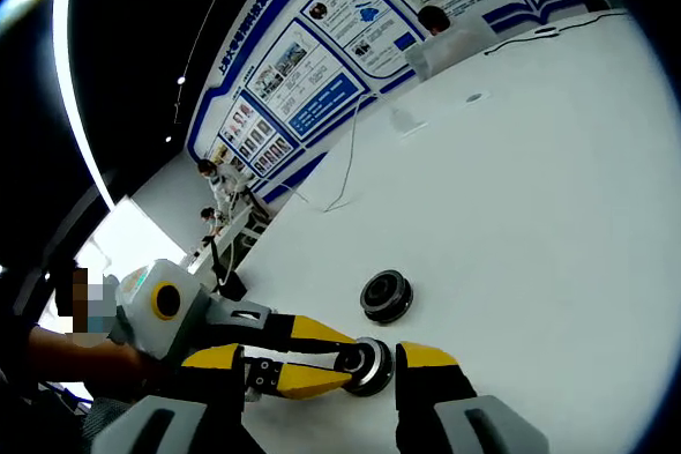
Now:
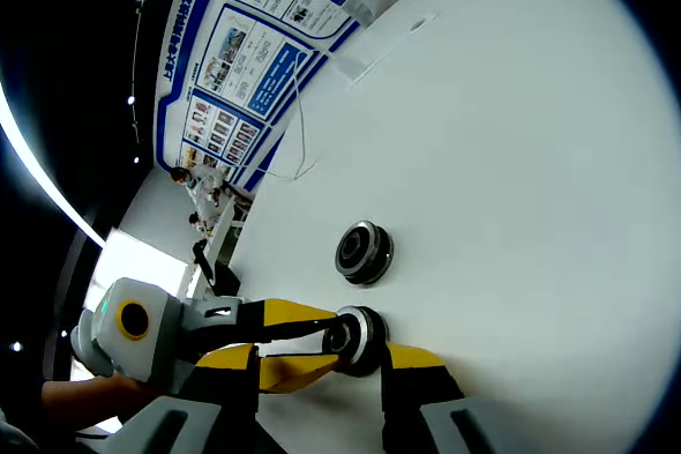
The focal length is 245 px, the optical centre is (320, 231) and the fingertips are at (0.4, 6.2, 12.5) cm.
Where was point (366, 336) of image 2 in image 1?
[378, 364]
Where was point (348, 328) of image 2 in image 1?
[363, 355]
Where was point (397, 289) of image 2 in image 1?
[411, 332]
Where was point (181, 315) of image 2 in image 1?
[207, 309]
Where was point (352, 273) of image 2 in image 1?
[374, 311]
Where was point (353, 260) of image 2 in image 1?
[378, 301]
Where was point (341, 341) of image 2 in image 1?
[355, 364]
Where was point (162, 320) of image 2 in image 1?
[189, 308]
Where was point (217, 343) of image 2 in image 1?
[227, 341]
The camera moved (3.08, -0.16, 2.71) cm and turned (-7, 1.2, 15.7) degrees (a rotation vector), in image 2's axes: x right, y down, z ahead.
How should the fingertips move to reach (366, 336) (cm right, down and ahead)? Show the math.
In image 1: (378, 364)
Lens distortion: too large to triangulate
Estimated depth: about 12.1 cm
Right of the camera: about 2.5 cm
Down from the camera: about 5.6 cm
Offset = (right, down, depth) - fingertips = (2.5, 5.6, 12.1) - (0.4, 6.2, 12.5) = (2.1, -0.6, -0.4) cm
Between the fingers? maybe
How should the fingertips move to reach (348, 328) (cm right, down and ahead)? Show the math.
In image 1: (363, 355)
Lens distortion: too large to triangulate
Estimated depth: about 13.1 cm
Right of the camera: about 1.6 cm
Down from the camera: about 5.5 cm
Offset = (right, down, depth) - fingertips = (1.6, 5.5, 13.1) - (0.4, 6.2, 12.5) = (1.2, -0.7, 0.6) cm
Between the fingers? maybe
